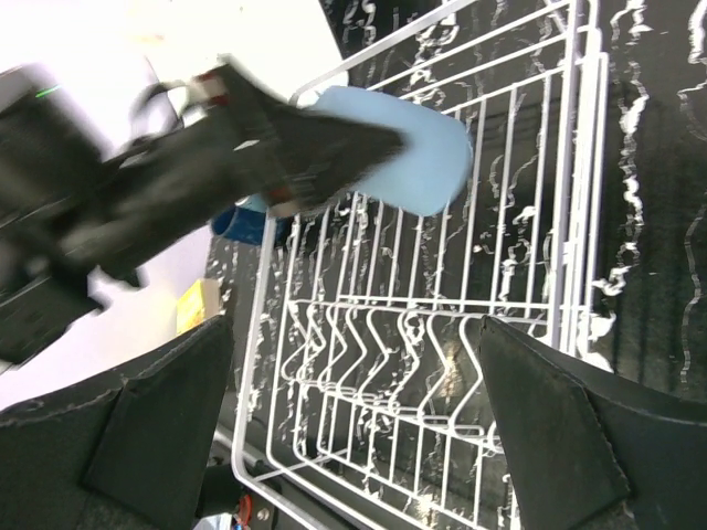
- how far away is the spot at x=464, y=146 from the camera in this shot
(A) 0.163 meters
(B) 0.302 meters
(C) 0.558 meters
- (B) 0.302 meters
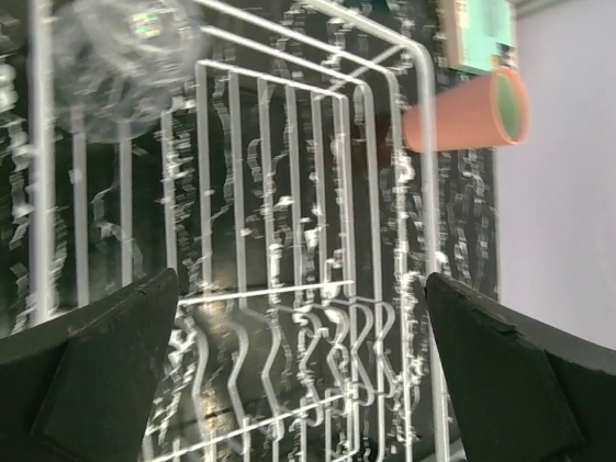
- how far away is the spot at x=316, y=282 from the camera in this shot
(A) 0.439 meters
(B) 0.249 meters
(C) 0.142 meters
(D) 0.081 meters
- (A) 0.439 meters
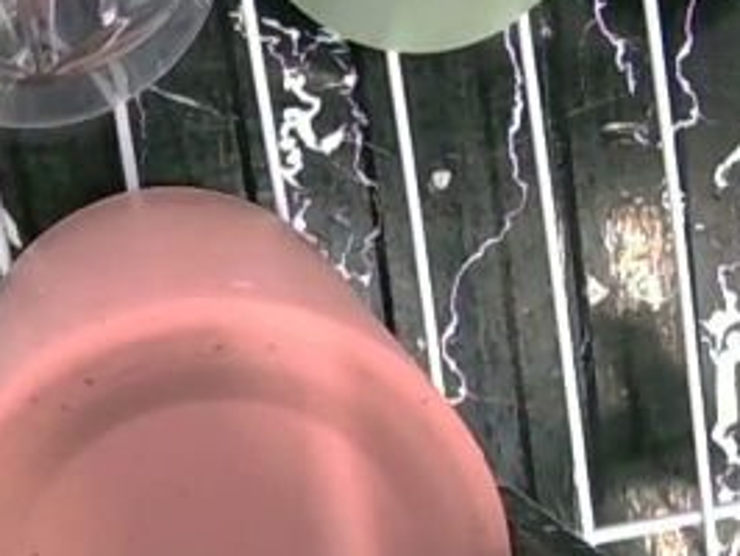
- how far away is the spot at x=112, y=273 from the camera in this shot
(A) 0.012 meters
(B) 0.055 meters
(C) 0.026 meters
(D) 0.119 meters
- (D) 0.119 meters
